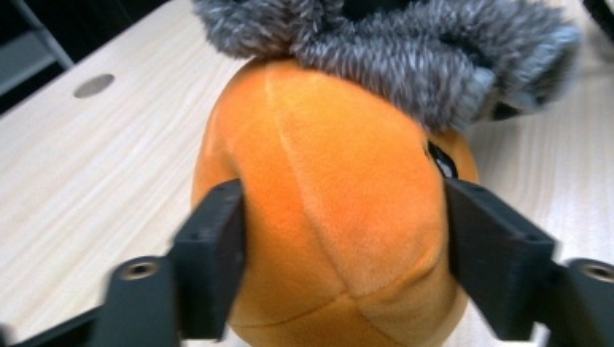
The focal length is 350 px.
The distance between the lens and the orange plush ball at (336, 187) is 0.080 m.
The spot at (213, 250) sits 0.064 m from the camera.
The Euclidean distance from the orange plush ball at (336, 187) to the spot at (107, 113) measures 0.363 m.
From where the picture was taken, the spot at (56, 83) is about 0.450 m away.
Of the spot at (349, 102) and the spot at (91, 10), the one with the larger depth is the spot at (91, 10).
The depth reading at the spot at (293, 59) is 0.101 m.
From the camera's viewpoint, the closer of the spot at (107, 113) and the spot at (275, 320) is the spot at (275, 320).
